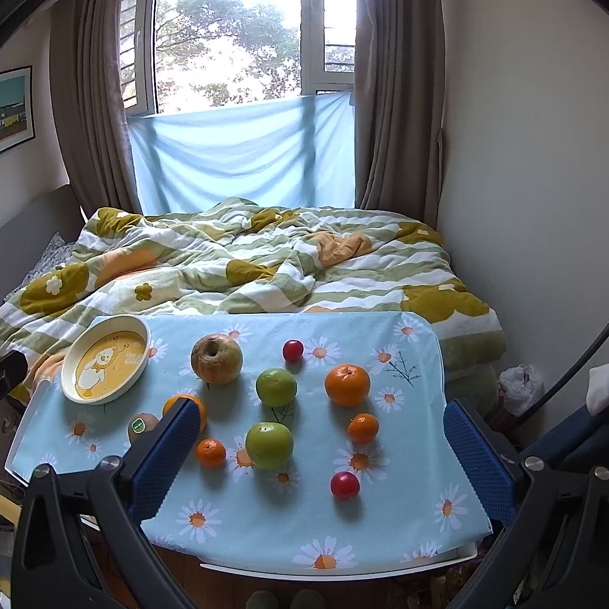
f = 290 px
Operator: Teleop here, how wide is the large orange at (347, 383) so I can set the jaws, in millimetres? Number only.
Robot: 56
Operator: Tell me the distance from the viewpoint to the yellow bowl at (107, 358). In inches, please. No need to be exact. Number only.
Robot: 16
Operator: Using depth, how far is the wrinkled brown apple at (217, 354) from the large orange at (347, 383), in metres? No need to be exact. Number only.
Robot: 0.17
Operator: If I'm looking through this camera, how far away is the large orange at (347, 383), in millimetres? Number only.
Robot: 346
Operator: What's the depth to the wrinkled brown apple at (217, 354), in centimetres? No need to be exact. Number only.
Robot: 36
